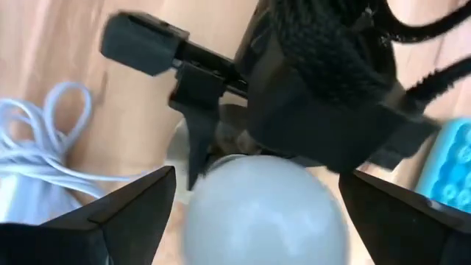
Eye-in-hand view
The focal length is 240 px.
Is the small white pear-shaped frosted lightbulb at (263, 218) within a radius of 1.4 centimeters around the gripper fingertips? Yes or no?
No

